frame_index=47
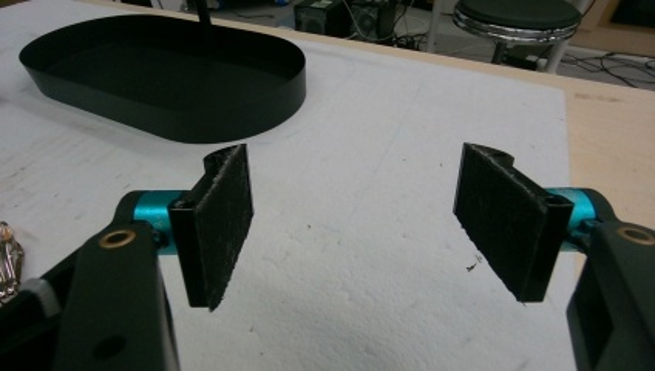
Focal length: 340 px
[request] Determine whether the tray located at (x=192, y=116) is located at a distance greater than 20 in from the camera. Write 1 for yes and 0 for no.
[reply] 0
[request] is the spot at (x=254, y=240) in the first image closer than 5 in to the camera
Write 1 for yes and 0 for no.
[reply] 0
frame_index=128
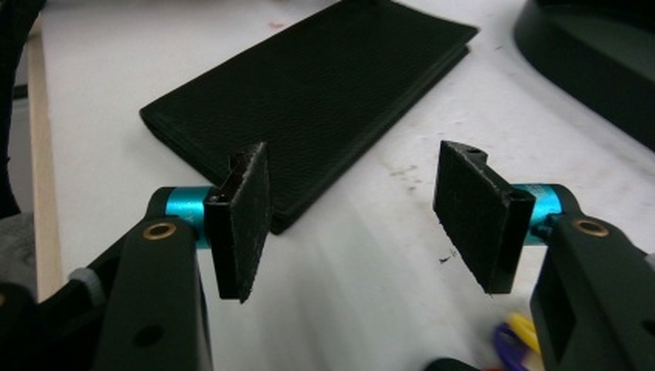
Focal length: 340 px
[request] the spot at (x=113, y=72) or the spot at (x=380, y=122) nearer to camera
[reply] The spot at (x=380, y=122) is the nearer one.
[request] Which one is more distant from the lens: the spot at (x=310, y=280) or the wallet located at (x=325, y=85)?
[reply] The wallet located at (x=325, y=85) is farther.
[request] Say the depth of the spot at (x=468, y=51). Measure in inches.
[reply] It's roughly 9 in from the lens.
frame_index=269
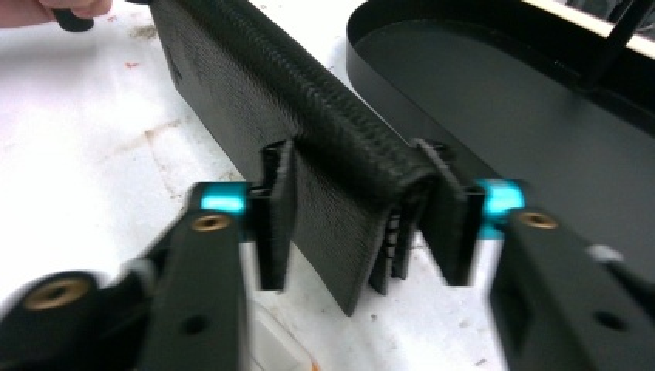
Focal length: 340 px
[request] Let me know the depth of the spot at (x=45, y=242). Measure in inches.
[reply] It's 7 in away.
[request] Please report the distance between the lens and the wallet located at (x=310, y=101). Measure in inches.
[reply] Somewhere near 4 in.
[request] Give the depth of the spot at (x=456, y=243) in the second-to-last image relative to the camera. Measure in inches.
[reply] I'd estimate 4 in.
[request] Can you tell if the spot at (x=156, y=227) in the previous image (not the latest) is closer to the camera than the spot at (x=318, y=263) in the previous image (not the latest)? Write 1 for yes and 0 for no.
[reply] 1
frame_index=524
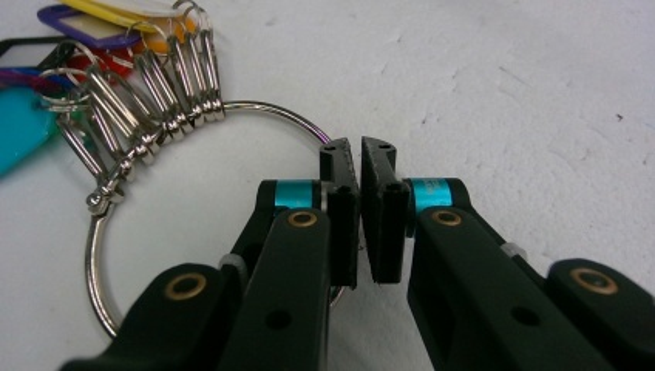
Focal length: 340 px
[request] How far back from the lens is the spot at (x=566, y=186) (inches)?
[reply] 4 in or so.
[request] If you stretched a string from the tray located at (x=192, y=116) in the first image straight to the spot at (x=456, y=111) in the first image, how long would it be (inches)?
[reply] The distance is about 8 in.
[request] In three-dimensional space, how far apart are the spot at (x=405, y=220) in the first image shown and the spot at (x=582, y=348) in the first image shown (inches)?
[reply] Best guess: 5 in.
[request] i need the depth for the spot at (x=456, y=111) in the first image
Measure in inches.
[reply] Looks like 11 in.
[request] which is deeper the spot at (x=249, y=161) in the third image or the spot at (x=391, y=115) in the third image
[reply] I'd go with the spot at (x=391, y=115) in the third image.
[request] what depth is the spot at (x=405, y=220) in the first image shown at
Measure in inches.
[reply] Its depth is about 8 in.
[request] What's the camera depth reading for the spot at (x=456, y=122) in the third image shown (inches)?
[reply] Close to 9 in.
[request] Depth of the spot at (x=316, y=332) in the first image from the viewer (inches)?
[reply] Depth: 6 in.
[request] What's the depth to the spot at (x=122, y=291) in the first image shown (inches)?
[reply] Roughly 2 in.
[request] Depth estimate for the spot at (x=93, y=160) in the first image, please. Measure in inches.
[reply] Estimated at 10 in.
